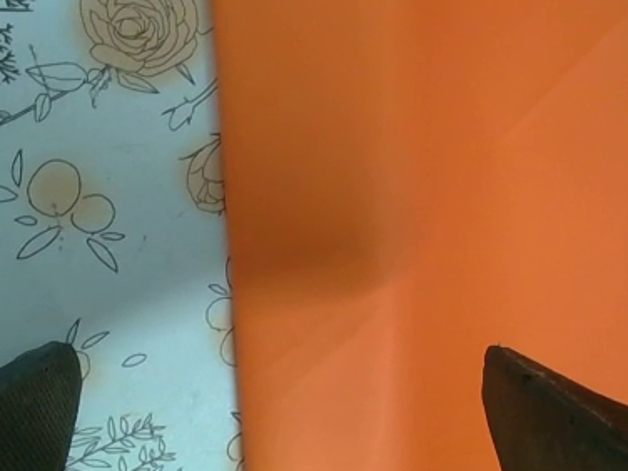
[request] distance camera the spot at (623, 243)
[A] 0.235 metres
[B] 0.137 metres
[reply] A
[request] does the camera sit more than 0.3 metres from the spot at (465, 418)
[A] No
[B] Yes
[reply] A
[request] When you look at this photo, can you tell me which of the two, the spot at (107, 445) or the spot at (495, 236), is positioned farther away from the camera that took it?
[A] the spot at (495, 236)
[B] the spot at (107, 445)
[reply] A
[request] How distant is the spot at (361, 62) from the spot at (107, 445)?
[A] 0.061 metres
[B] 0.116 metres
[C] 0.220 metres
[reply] B
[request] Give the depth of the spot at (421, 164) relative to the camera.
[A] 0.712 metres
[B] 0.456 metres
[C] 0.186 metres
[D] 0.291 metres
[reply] C
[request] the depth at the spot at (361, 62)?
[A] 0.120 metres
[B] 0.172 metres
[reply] B
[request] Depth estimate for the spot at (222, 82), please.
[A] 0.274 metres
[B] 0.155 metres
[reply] B
